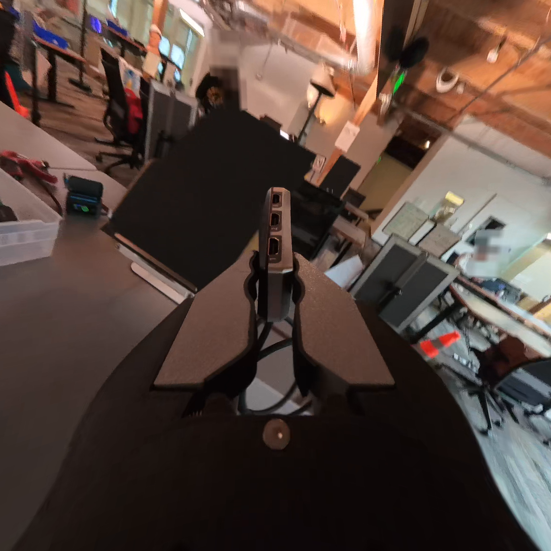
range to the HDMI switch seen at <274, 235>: 0.13 m
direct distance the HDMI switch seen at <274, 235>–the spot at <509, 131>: 6.98 m
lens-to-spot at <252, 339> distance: 0.08 m
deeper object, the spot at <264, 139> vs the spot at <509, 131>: the spot at <509, 131>
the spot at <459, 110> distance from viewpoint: 4.57 m
